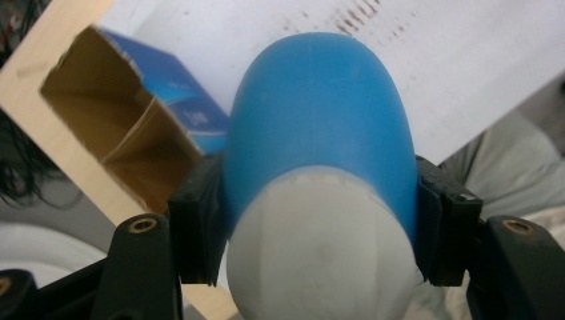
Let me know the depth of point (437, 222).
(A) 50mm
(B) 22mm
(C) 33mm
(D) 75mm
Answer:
D
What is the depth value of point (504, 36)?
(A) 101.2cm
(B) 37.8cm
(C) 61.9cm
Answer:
B
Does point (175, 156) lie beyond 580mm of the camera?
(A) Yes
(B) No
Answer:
B
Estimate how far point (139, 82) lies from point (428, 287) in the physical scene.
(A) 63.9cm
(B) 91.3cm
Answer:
A
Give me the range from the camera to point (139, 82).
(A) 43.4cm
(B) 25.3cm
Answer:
A
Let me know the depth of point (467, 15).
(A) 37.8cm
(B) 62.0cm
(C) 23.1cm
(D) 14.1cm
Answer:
A
